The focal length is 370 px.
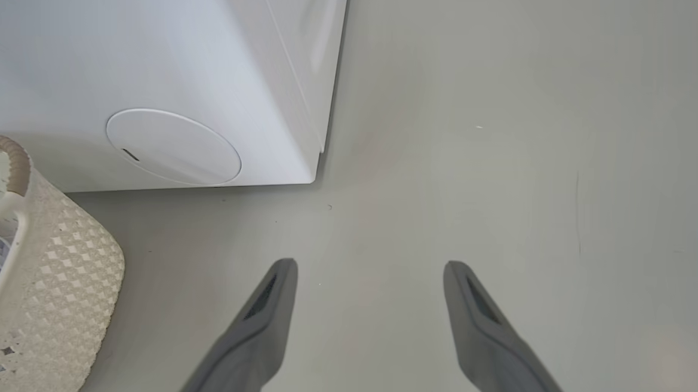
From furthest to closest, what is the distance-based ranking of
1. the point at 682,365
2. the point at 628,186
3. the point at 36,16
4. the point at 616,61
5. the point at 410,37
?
the point at 410,37, the point at 616,61, the point at 628,186, the point at 682,365, the point at 36,16

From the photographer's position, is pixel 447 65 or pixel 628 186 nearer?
pixel 628 186

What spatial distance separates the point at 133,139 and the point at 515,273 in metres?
0.334

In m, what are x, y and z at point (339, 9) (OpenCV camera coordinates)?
(-0.010, -0.219, 0.437)

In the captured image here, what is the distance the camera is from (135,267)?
14.46 inches

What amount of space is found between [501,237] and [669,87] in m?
0.231

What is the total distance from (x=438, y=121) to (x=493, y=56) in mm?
106

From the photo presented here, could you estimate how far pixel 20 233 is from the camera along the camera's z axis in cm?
24.8

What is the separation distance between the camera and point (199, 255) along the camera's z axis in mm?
357

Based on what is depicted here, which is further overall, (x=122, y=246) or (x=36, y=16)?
(x=122, y=246)

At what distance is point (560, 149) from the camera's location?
13.12 inches

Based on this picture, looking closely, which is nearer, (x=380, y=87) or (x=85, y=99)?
(x=85, y=99)

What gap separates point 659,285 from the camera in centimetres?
26.3

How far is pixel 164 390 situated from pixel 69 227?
0.504 ft

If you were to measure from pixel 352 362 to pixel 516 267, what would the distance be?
0.150 meters

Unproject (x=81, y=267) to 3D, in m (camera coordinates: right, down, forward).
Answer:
(-0.217, 0.058, 0.299)

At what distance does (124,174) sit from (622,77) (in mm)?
507

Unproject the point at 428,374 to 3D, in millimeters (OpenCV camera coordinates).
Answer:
(59, 132, 267)

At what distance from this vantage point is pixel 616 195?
30.3 centimetres

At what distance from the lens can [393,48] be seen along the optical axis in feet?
1.446

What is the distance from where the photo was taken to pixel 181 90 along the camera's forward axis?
25.9 centimetres

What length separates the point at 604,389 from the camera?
0.240 metres

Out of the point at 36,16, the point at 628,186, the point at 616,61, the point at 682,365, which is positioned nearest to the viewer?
the point at 36,16
